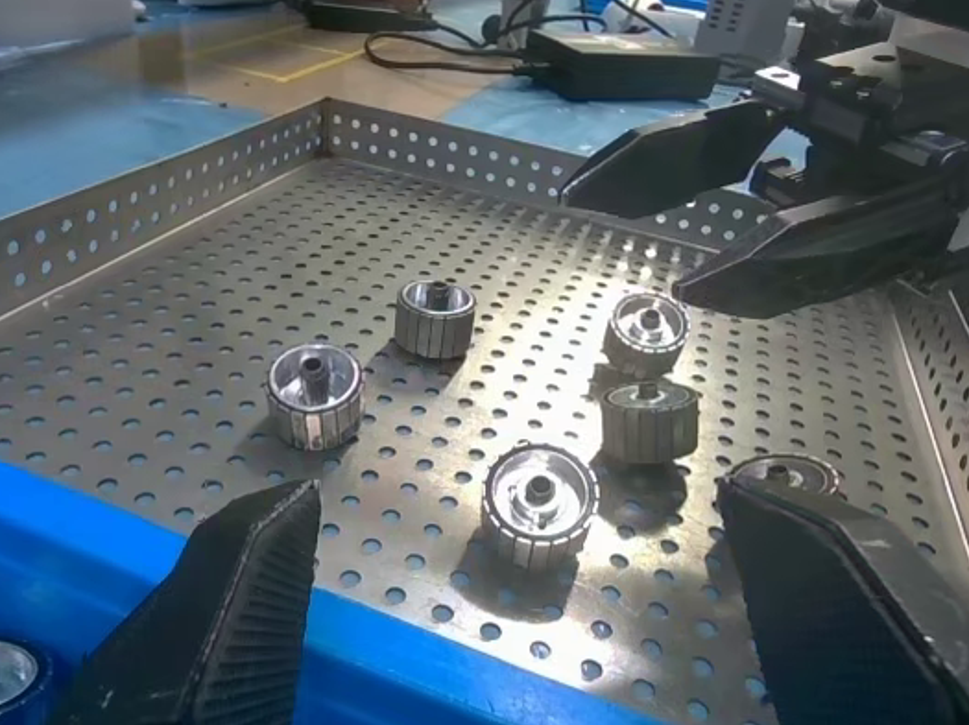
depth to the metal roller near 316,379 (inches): 10.3
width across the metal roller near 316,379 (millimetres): 33
